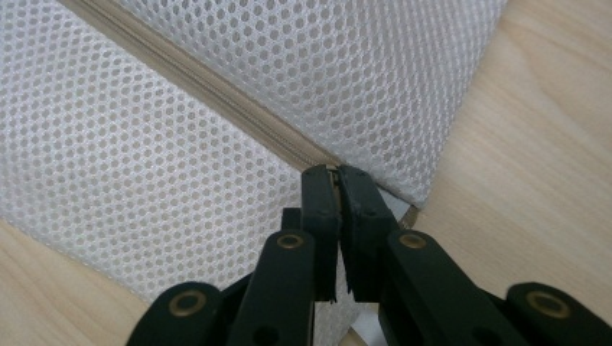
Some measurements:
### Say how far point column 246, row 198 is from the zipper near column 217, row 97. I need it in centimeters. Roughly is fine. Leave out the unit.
4

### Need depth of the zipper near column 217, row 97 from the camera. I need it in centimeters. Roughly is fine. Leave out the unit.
13

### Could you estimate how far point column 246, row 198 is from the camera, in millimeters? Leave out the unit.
118

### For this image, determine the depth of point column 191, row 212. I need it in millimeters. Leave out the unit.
120

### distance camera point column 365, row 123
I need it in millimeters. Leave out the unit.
115

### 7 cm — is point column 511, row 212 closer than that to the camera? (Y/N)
N.

